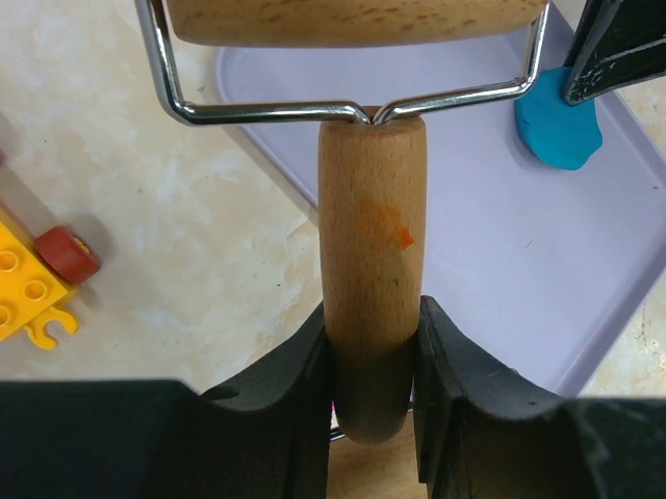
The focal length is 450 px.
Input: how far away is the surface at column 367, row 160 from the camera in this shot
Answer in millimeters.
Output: The surface at column 367, row 160 sits about 87 millimetres away.
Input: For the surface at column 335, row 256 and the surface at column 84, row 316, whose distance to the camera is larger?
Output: The surface at column 84, row 316, it's more distant.
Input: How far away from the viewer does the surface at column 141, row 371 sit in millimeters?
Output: 237 millimetres.
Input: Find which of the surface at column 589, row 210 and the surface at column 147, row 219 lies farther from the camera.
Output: The surface at column 589, row 210.
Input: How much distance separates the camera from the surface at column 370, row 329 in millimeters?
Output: The camera is 103 millimetres from the surface at column 370, row 329.
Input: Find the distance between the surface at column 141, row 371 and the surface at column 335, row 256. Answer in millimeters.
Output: approx 179 millimetres
